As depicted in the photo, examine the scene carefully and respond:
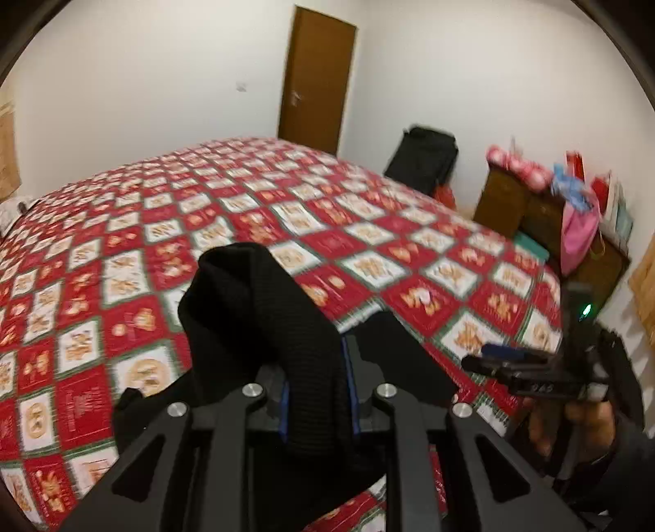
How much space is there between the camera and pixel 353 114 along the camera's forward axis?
8.374ft

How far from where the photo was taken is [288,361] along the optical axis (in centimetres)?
9.7

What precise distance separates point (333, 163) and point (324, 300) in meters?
0.812

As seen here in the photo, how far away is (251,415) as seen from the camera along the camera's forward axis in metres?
0.069

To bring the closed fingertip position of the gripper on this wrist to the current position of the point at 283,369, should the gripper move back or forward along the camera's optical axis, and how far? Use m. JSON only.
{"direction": "back", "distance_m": 0.035}

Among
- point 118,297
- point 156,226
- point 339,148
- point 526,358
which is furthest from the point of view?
point 339,148

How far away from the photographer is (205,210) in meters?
0.524

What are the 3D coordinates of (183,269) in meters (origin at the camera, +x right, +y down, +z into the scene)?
(-0.224, -0.016, 0.367)

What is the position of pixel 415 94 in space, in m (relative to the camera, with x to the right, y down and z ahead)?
(0.962, -1.853, 1.876)

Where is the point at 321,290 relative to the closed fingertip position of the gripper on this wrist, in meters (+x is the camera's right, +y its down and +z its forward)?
(0.002, -0.018, 0.218)

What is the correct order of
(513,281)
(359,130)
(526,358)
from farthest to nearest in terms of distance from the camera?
(359,130) → (513,281) → (526,358)

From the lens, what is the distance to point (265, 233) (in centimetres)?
46.7

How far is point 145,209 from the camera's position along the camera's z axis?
51.1 cm

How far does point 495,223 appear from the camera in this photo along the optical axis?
1311 millimetres

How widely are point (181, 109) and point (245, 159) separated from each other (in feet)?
4.679

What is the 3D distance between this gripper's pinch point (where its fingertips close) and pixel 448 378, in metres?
0.195

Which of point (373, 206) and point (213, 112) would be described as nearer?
point (373, 206)

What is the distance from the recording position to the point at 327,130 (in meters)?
2.596

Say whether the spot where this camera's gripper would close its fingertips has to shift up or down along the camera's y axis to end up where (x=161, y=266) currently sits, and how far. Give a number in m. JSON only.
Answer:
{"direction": "up", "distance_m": 0.056}

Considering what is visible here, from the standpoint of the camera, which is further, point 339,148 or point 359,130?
point 339,148

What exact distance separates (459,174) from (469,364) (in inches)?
90.43

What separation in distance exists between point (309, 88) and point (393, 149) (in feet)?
3.709

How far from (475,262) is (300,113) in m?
2.571

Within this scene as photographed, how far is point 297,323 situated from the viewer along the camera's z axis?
11.0 centimetres

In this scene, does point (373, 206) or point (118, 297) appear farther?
point (373, 206)

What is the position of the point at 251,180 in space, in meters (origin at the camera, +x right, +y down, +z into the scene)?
(-0.205, -0.298, 0.696)

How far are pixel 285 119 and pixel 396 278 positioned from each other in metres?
2.508
